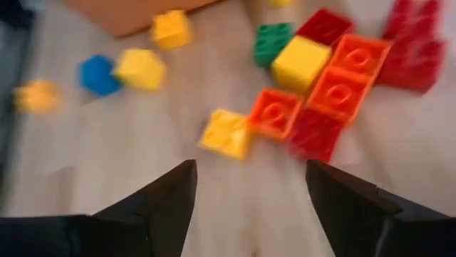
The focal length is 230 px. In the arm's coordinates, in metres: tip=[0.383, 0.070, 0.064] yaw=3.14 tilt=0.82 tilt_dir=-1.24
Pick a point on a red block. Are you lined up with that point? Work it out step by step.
Red block: at (315, 131)
Where the gripper would land if it went straight down: (278, 189)
Gap right in the picture ≈ 0.032 m
Gap up in the picture ≈ 0.034 m
Picture right, in the arm's axes = (cos(yaw), sin(yaw)) = (cos(3.14), sin(3.14)) = (-1.000, 0.002)
Picture up, in the arm's axes = (-sin(yaw), cos(yaw)) = (-0.002, -1.000)
Move = gap right · picture right + gap up · picture up = 0.032 · (-1.000, 0.002) + 0.034 · (-0.002, -1.000) = (-0.032, -0.034) m
Target = tip + move = (0.383, 0.070) + (-0.032, -0.034) = (0.351, 0.036) m
Distance to move = √((-0.032)² + (-0.034)²) = 0.047 m
Lined up (within 0.02 m)? 0.047 ≥ 0.02, so no
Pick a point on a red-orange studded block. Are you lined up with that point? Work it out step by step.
Red-orange studded block: at (278, 106)
Where the gripper would land if it went straight down: (278, 189)
Gap right in the picture ≈ 0.008 m
Gap up in the picture ≈ 0.057 m
Picture right, in the arm's axes = (cos(yaw), sin(yaw)) = (cos(3.14), sin(3.14)) = (-1.000, 0.002)
Picture up, in the arm's axes = (-sin(yaw), cos(yaw)) = (-0.002, -1.000)
Move = gap right · picture right + gap up · picture up = 0.008 · (-1.000, 0.002) + 0.057 · (-0.002, -1.000) = (-0.008, -0.057) m
Target = tip + move = (0.383, 0.070) + (-0.008, -0.057) = (0.375, 0.013) m
Distance to move = √((-0.008)² + (-0.057)²) = 0.058 m
Lined up (within 0.02 m)? 0.058 ≥ 0.02, so no
